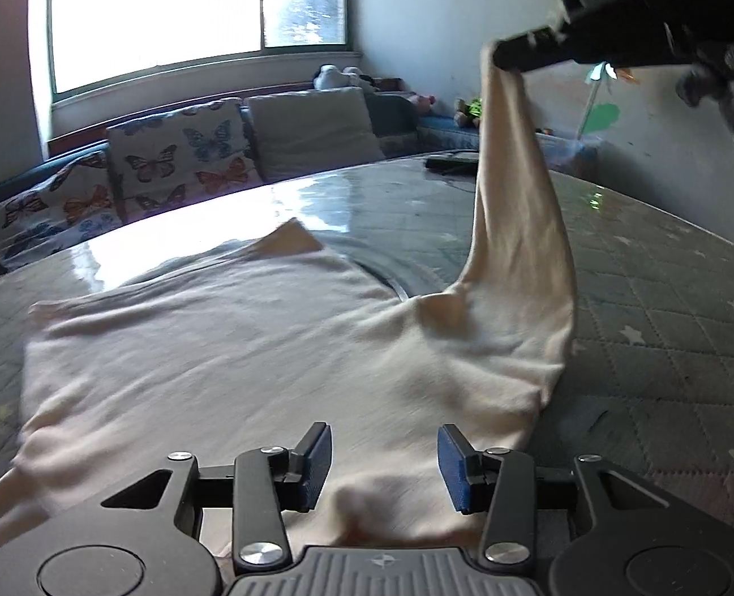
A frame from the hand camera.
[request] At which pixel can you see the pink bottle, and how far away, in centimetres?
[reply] No pink bottle in this image
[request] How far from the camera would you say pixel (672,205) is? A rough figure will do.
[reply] 130 cm
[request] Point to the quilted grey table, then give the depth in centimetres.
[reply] (694,364), 23 cm
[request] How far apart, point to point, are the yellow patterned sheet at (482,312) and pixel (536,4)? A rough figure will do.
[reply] Yellow patterned sheet not visible
